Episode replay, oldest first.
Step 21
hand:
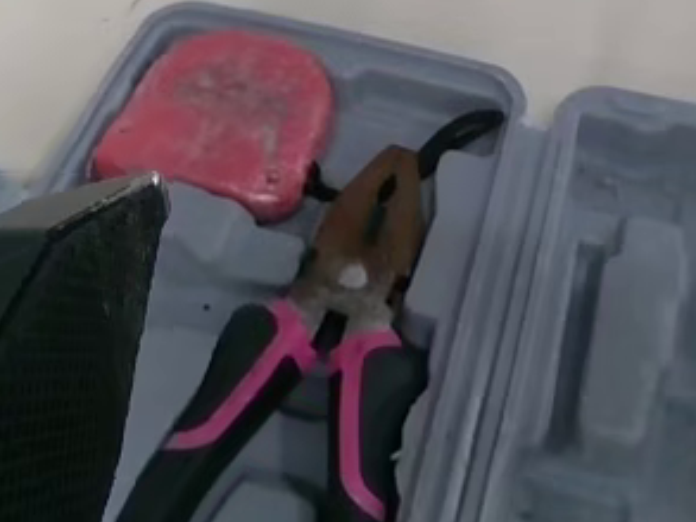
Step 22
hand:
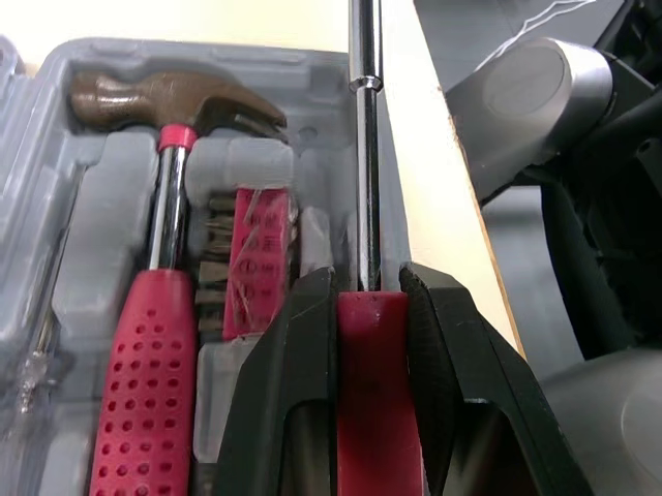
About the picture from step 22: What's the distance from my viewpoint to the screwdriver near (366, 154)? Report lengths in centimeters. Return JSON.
{"value_cm": 10.5}
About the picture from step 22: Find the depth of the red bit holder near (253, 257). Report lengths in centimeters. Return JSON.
{"value_cm": 12.1}
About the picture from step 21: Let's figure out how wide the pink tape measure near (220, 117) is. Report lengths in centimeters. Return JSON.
{"value_cm": 5.9}
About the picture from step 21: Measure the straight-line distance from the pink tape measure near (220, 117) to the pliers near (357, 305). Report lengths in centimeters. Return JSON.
{"value_cm": 7.1}
